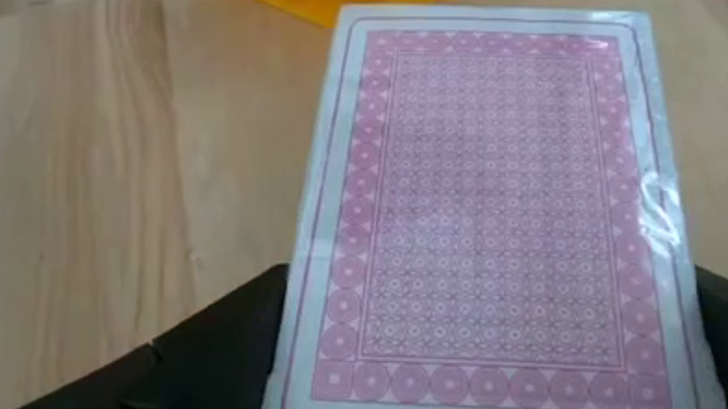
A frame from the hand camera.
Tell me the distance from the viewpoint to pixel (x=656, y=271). 3.5 inches
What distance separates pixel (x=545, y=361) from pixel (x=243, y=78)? 3.8 inches
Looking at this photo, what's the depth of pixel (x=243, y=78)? 5.7 inches
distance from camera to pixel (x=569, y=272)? 3.6 inches
